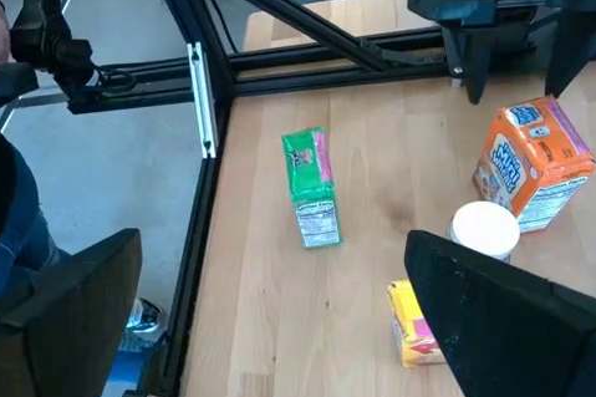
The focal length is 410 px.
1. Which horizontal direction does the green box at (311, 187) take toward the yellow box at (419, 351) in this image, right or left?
right
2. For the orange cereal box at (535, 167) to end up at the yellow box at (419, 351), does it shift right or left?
left
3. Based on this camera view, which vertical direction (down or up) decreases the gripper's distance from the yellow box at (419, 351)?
down
